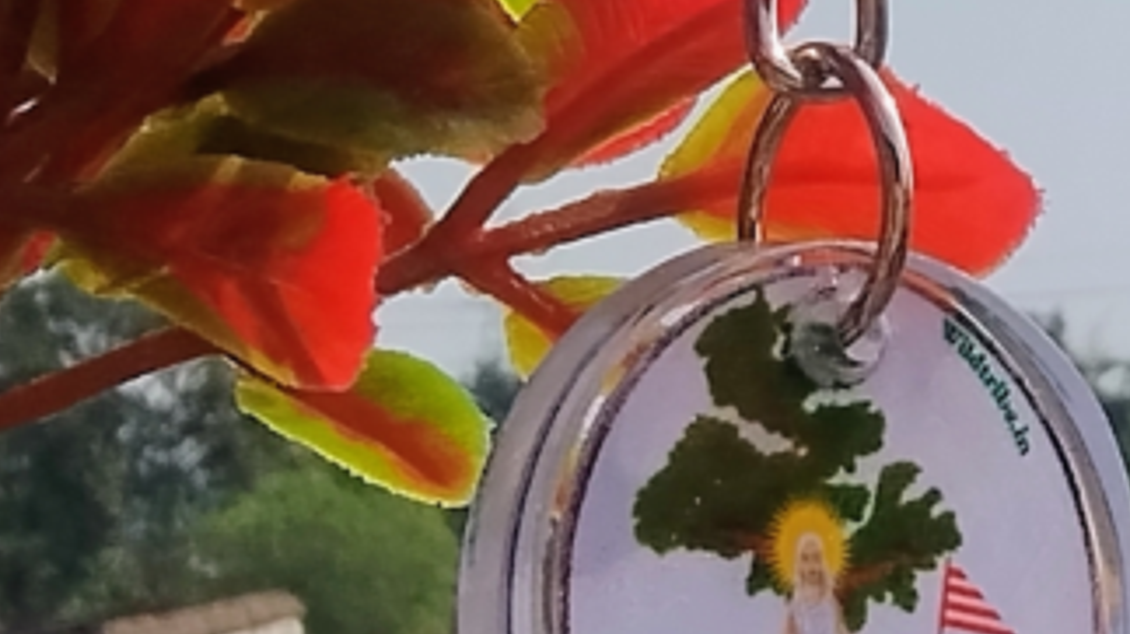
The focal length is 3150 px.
Could you tell me the width of the keyring loop at <883, 155> in cm? No need to be exact. -> 1
